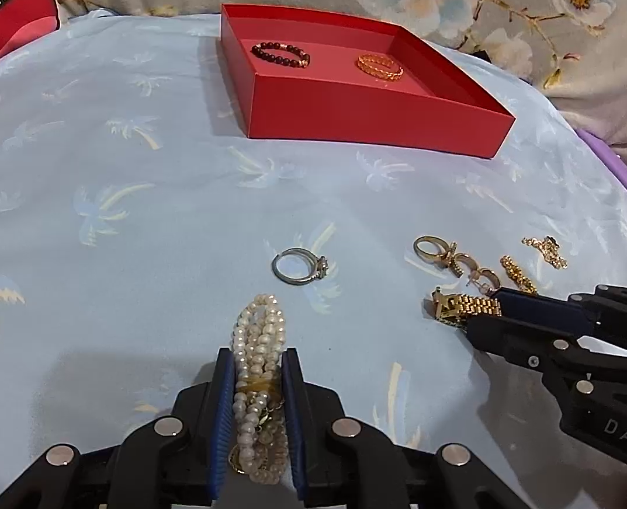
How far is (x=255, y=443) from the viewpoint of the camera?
10.1 cm

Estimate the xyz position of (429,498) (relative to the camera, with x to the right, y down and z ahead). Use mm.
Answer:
(28, 53, 64)

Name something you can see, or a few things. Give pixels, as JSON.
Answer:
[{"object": "white pearl bracelet", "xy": [260, 330]}]

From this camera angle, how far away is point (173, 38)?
35.9cm

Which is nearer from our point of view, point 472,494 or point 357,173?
point 472,494

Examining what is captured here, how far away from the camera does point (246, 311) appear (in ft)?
0.441

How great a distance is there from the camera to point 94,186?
6.70 inches

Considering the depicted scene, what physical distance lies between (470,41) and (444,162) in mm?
459

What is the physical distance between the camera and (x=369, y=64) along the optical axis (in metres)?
0.392

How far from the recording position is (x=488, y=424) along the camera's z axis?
0.132 meters

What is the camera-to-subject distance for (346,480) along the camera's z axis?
0.066 meters

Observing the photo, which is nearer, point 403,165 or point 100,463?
point 100,463

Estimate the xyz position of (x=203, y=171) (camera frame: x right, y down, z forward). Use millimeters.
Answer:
(-63, -49, 198)

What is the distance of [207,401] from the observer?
0.280 ft

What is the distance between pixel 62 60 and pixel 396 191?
39.0cm

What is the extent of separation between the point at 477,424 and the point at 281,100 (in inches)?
8.38

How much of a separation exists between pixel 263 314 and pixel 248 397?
0.109 ft
